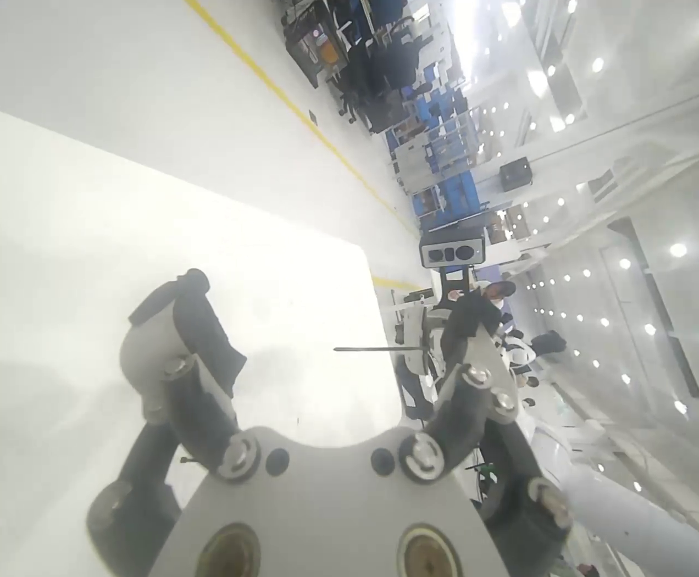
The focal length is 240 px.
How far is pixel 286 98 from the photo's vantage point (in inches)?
76.11

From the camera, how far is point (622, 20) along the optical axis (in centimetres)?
381.9

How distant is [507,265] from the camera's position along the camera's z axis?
6.608 meters

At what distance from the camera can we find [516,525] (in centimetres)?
6.2

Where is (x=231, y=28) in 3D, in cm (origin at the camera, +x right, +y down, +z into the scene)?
(-76.1, -165.8, 151.1)

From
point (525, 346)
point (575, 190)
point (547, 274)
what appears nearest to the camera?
point (525, 346)

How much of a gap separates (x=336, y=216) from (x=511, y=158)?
4.955m

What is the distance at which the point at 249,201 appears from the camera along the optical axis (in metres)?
1.335

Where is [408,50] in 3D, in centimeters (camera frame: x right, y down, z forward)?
(66.0, -271.9, 282.8)

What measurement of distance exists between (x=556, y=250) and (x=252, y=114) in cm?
758.6

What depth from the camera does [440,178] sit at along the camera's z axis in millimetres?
5181

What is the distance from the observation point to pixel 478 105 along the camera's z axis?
5237 mm

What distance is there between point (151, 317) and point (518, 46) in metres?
7.421

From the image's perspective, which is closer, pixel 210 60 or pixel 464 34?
pixel 210 60

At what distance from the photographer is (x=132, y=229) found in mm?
262

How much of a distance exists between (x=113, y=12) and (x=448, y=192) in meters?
5.873

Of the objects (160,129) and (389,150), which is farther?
(389,150)

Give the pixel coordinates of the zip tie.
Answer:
[371,349]
